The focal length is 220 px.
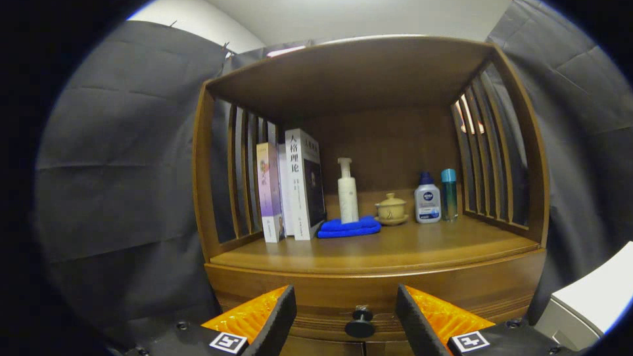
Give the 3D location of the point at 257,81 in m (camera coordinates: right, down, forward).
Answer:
(-0.130, -0.232, 0.397)

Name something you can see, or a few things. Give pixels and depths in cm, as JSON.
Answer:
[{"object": "folded blue cloth", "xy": [350, 227], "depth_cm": 43.4}, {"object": "small lidded cup", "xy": [391, 209], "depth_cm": 47.6}, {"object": "slim teal bottle", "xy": [448, 194], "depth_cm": 44.6}, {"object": "wooden cabinet", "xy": [371, 274], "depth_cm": 22.9}, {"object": "countertop", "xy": [384, 247], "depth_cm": 31.8}, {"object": "drawer knob", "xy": [359, 323], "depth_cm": 18.2}]

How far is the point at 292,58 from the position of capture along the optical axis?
0.331 metres

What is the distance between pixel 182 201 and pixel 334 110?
762 millimetres

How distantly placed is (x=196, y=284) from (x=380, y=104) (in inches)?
41.39

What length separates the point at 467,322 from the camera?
0.201ft

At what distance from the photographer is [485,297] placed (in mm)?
170

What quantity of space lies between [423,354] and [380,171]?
1.819ft

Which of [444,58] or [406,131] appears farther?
[406,131]

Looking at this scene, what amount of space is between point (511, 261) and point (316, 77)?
49.7 cm

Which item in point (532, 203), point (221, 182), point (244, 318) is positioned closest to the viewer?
point (244, 318)

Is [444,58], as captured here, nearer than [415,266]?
No

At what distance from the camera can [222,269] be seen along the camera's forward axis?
29.6 cm

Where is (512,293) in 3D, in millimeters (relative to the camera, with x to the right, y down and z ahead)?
(260, 173, 154)

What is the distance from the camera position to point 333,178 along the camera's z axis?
61.7 cm

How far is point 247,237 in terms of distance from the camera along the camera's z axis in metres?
0.440

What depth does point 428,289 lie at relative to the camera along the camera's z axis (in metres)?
0.200

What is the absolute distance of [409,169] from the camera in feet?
1.833
